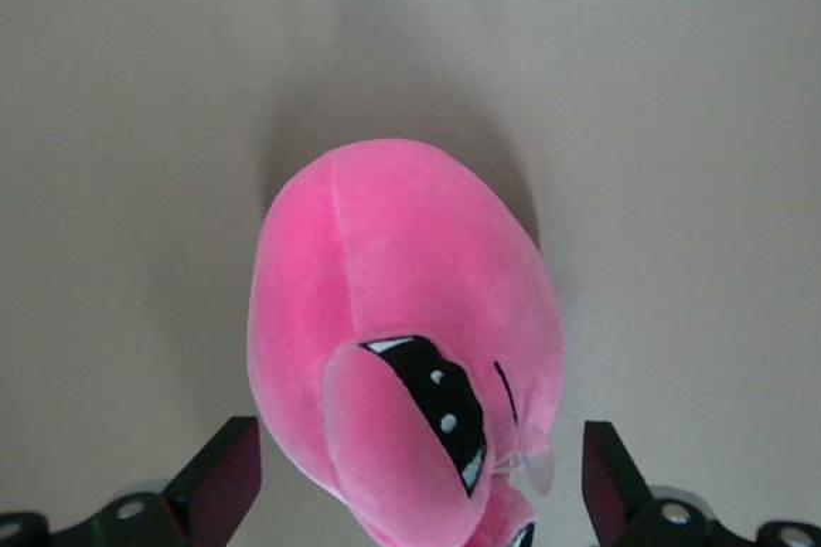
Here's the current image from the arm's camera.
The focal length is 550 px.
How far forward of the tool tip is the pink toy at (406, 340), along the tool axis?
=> Looks like 2.6 cm.
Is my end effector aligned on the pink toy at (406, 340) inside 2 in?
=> Yes
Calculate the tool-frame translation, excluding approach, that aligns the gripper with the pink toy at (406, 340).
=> Shift 0.7 cm to the left and 2.8 cm up.
